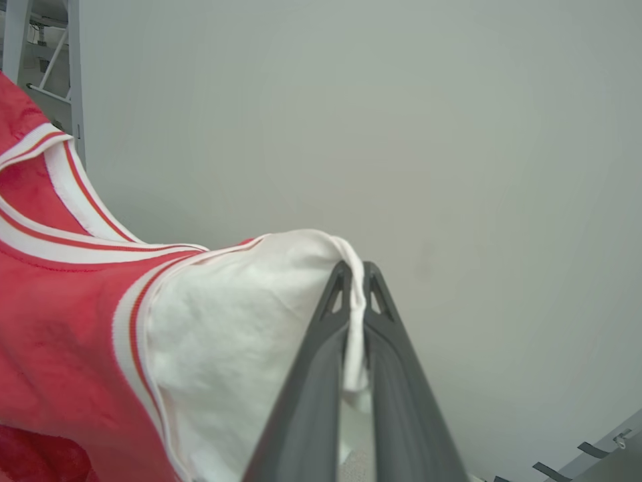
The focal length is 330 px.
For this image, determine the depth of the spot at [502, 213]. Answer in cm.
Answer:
42.3 centimeters.
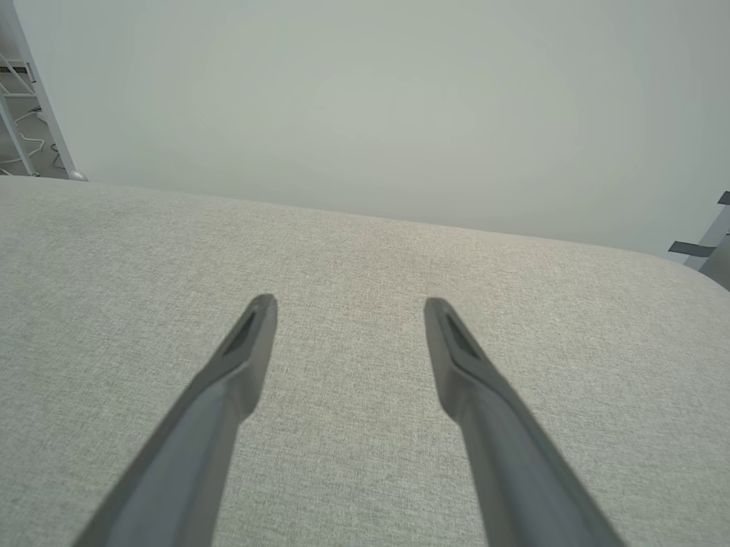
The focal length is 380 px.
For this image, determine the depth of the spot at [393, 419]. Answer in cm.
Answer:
23.4 centimeters.
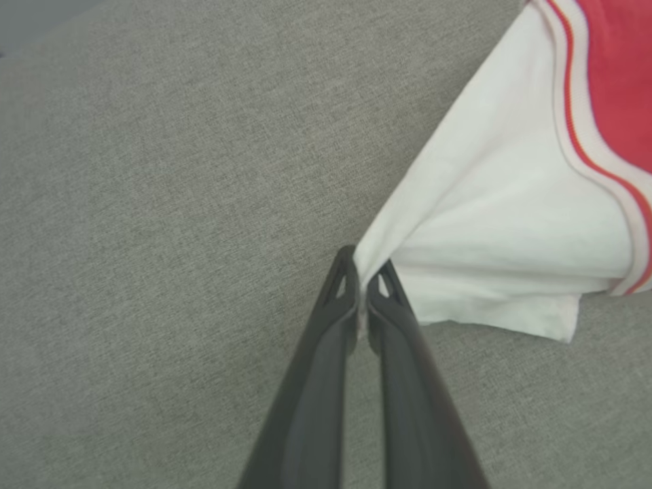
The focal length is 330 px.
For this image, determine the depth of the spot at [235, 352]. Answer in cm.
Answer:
15.7 centimeters.
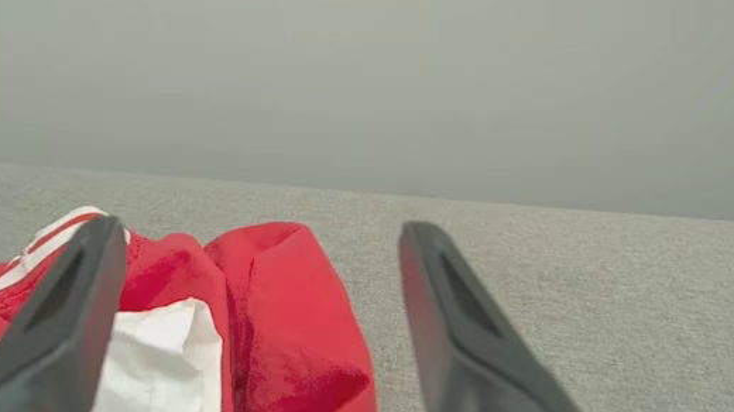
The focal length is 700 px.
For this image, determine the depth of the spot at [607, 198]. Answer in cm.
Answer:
65.6 centimeters.
